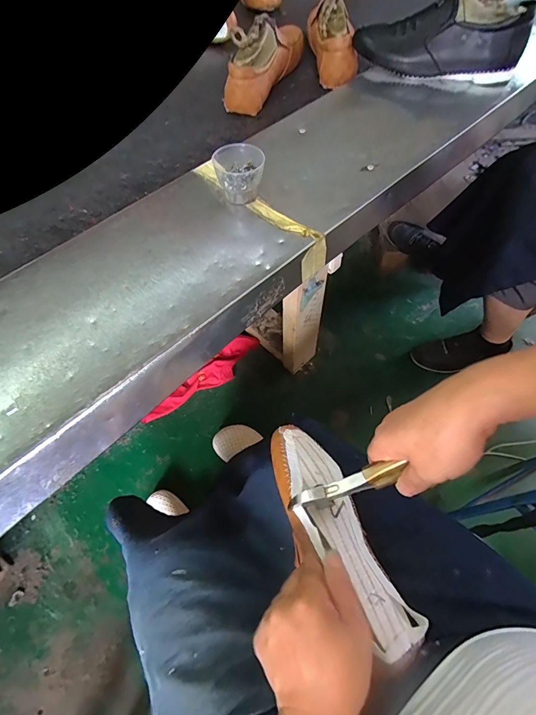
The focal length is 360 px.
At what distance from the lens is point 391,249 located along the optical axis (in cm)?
122.0

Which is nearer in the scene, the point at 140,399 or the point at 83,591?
the point at 140,399

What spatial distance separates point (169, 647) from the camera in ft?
1.232

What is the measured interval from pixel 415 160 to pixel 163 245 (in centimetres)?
37.5

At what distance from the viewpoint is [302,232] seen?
0.440 meters

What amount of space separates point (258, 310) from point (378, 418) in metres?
0.721

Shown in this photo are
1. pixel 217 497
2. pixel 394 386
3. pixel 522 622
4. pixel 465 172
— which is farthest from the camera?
pixel 465 172

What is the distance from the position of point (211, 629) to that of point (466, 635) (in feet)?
0.812

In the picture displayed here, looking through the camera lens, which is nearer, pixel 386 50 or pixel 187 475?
pixel 386 50

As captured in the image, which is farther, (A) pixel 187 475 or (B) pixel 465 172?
(B) pixel 465 172

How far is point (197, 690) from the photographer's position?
34.6 cm

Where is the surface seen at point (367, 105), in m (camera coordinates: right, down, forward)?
(0.174, -0.442, 0.636)

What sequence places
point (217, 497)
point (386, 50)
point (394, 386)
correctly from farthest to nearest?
1. point (394, 386)
2. point (386, 50)
3. point (217, 497)

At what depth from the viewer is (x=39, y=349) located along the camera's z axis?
0.379m

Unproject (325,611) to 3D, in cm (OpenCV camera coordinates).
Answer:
(4.6, 20.5, 29.2)

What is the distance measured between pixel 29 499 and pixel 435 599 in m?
0.400

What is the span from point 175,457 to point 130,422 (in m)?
0.681

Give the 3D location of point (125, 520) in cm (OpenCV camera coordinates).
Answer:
(-20.6, 23.5, 52.4)

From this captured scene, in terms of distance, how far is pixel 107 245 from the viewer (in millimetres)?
442

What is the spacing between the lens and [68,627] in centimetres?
83.7

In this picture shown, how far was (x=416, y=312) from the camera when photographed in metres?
1.217

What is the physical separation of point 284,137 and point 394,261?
0.784m

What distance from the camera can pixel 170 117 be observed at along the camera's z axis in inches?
26.22
